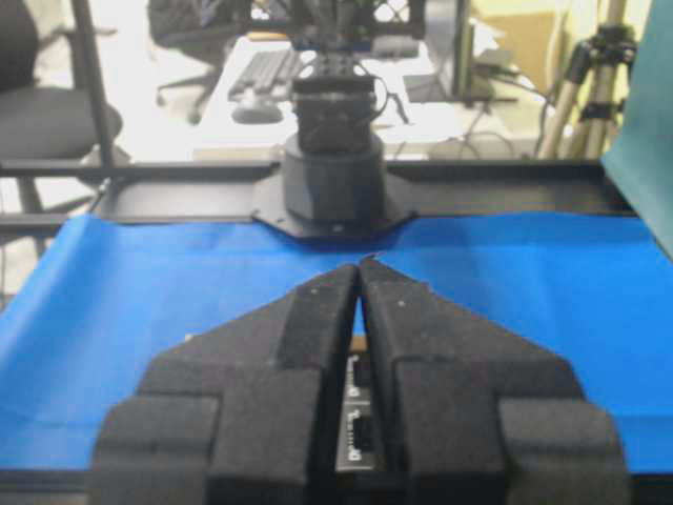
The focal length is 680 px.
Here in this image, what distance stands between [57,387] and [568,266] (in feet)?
1.565

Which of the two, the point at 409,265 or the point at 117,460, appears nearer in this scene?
the point at 117,460

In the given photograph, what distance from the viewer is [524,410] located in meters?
0.080

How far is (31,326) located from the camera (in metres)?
0.596

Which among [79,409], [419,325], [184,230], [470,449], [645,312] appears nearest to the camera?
[470,449]

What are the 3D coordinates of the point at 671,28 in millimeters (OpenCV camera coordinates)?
(307, -212, 619)

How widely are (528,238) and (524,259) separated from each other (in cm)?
4.4

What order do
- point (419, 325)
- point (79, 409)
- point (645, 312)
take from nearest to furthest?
point (419, 325) < point (79, 409) < point (645, 312)

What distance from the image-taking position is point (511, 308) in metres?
0.612

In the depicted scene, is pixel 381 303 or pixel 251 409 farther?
pixel 381 303

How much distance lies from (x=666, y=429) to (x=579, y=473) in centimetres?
46.7

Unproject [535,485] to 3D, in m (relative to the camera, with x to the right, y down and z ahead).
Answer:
(0.023, 0.025, 0.078)

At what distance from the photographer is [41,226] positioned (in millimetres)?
783

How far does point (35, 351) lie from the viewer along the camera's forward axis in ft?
1.855

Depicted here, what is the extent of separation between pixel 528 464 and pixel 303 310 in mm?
50

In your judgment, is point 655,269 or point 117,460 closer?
point 117,460

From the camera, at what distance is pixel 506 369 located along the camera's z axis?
0.298 ft

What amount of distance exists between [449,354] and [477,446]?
0.019m

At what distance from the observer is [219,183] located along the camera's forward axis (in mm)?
870

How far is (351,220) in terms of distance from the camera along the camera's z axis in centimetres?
73.1

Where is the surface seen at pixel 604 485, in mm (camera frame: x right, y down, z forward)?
(31, 26, 78)

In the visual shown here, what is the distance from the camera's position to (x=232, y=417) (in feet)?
0.265
